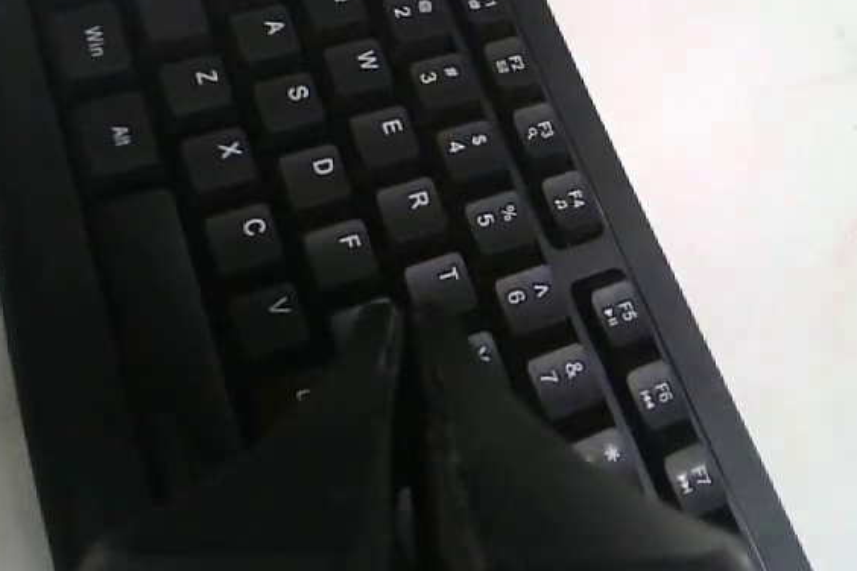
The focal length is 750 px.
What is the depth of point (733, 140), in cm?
22.6
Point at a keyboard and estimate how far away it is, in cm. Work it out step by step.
Pixel: (281, 100)
Endpoints: (4, 315), (642, 211)
Size in pixels = √((642 - 4)² + (315 - 211)²) = 646 px
Real size ≈ 14.8 cm
Depth = focal length · real size / size in pixels = 750 · 14.8 / 646 = 17.2 cm
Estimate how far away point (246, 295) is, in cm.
16.0
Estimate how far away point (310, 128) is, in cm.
17.6
